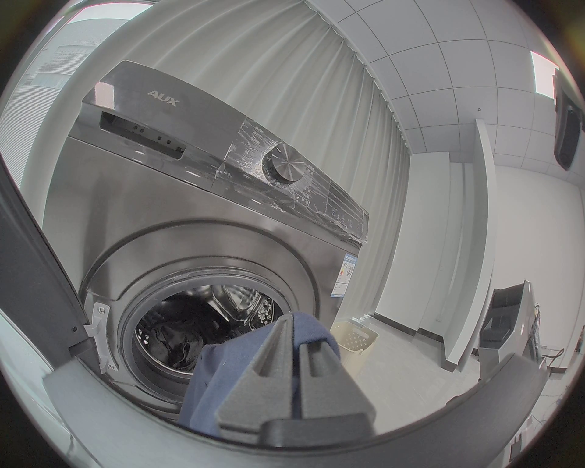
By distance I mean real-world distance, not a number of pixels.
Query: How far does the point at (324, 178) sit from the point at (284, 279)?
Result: 19.9cm
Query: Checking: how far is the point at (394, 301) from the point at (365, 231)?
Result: 228.7cm
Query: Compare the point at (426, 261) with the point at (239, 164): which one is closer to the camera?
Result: The point at (239, 164)
